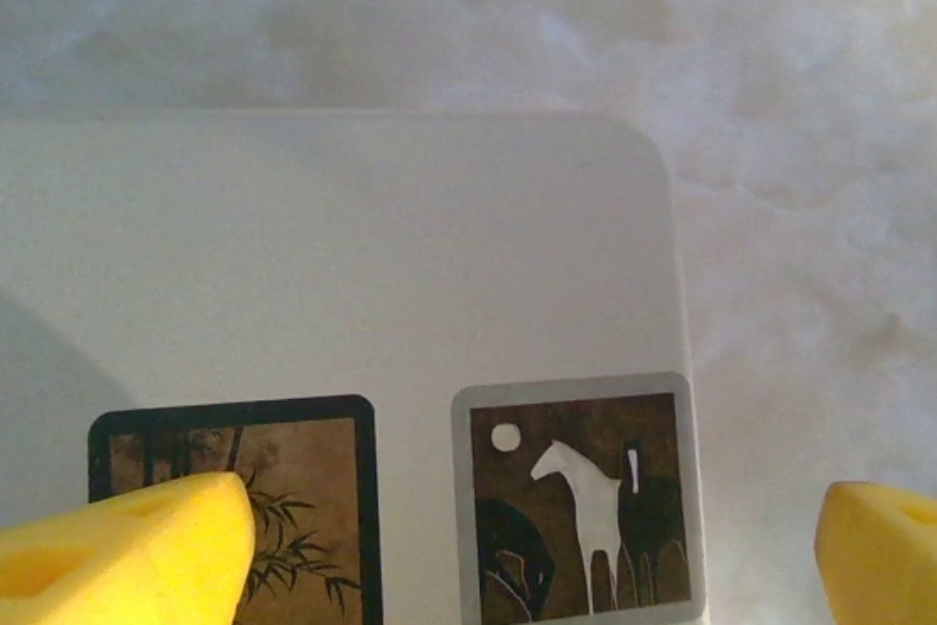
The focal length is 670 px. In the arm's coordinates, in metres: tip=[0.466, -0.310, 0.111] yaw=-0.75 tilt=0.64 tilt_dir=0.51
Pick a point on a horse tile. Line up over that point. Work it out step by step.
Horse tile: at (578, 509)
Spot straight below the gripper: (525, 505)
Gap right in the image ≈ 0.008 m
Gap up in the image ≈ -0.001 m
Image right, in the arm's axes = (cos(yaw), sin(yaw)) = (cos(-0.75), sin(-0.75)) = (0.732, -0.682)
Image up, in the arm's axes = (-sin(yaw), cos(yaw)) = (0.682, 0.732)
Move = gap right * image right + gap up * image up = 0.008 * (0.732, -0.682) + (-0.001) * (0.682, 0.732) = (0.005, -0.006) m
Target = tip + move = (0.466, -0.310) + (0.005, -0.006) = (0.471, -0.316) m
Distance to move = sqrt(0.005^2 + (-0.006)^2) = 0.008 m
Already lined up (within 0.02 m)? 0.008 < 0.02, so yes
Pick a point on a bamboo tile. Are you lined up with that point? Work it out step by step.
Bamboo tile: at (318, 549)
Spot straight below the gripper: (525, 505)
Gap right in the image ≈ -0.030 m
Gap up in the image ≈ -0.006 m
Image right, in the arm's axes = (cos(yaw), sin(yaw)) = (cos(-0.75), sin(-0.75)) = (0.732, -0.682)
Image up, in the arm's axes = (-sin(yaw), cos(yaw)) = (0.682, 0.732)
Move = gap right * image right + gap up * image up = -0.030 * (0.732, -0.682) + (-0.006) * (0.682, 0.732) = (-0.026, 0.016) m
Target = tip + move = (0.466, -0.310) + (-0.026, 0.016) = (0.440, -0.294) m
Distance to move = sqrt((-0.026)^2 + 0.016^2) = 0.031 m
Lined up (within 0.02 m)? 0.031 >= 0.02, so no
